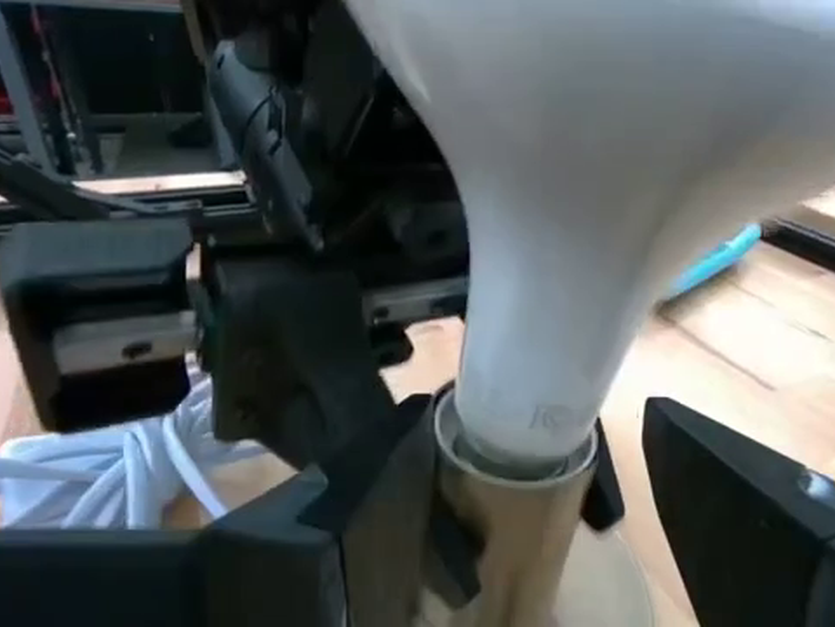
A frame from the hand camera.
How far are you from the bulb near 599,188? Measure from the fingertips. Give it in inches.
I estimate 2.2 in.
